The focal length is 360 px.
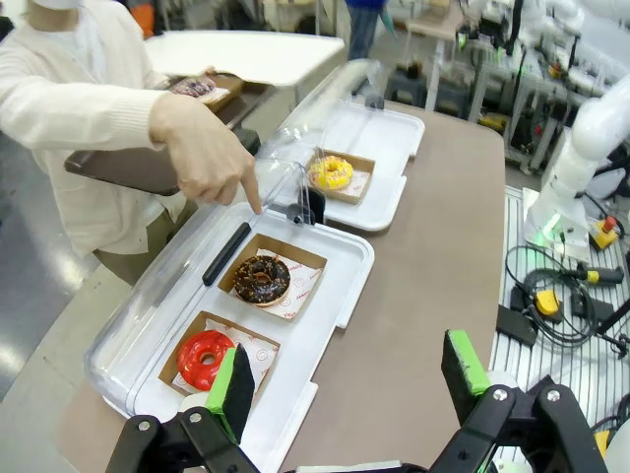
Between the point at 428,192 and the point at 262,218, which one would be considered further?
the point at 428,192

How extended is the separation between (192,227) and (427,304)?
1.310ft

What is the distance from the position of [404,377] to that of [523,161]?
2.321 metres

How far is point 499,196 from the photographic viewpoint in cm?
76.5

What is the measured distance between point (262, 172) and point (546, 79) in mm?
2206

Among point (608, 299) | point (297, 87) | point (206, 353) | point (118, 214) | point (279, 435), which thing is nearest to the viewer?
point (279, 435)

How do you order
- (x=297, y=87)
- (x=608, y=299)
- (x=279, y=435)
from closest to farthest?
(x=279, y=435) → (x=608, y=299) → (x=297, y=87)

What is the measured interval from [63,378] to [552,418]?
178.3cm

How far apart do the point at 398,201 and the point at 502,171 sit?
338mm

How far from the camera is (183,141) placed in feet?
1.122

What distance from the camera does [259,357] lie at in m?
0.505

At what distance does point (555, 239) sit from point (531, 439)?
0.965 m

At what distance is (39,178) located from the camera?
223.4cm

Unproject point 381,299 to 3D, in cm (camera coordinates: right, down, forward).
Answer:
(11.5, 9.8, 59.1)

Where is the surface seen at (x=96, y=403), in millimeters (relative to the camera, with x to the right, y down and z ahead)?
(-346, 259, 455)

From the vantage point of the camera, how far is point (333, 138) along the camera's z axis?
2.899 feet

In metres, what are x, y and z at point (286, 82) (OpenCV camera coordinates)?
(-0.094, -0.564, 1.181)

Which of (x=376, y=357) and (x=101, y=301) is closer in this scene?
(x=376, y=357)

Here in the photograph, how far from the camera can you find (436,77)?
6.939 feet

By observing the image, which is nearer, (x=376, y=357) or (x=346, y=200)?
(x=376, y=357)

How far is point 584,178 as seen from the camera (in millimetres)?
704

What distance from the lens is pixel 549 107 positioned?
6.520ft

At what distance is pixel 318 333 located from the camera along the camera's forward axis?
1.771ft
